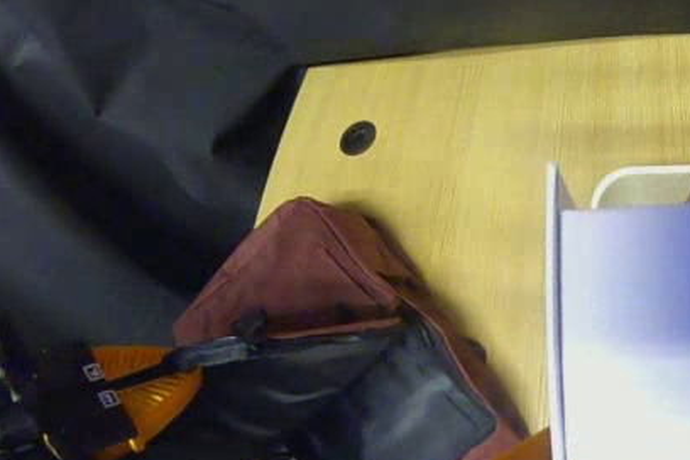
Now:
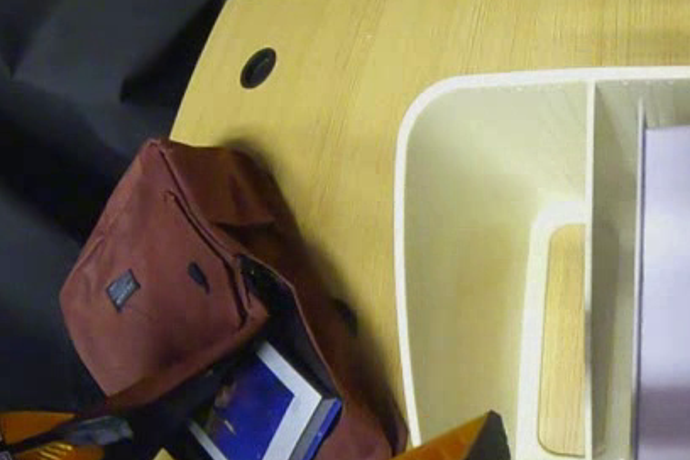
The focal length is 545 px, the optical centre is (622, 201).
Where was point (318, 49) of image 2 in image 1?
[418, 127]
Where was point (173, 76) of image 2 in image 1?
[260, 137]
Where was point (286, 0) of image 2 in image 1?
[375, 79]
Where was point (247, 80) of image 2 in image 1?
[347, 148]
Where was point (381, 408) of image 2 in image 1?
[504, 412]
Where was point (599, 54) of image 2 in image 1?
[661, 148]
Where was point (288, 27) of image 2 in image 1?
[382, 104]
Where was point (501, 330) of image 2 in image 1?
hidden
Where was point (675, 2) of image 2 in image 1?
out of view
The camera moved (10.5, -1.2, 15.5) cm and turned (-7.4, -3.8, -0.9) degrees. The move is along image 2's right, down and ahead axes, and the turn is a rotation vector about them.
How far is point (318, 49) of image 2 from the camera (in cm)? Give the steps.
In image 1: (418, 127)
Lens distortion: too large to triangulate
Depth ≈ 47.7 cm
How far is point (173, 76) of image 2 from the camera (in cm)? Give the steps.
In image 1: (260, 137)
Lens distortion: too large to triangulate
Depth ≈ 51.0 cm
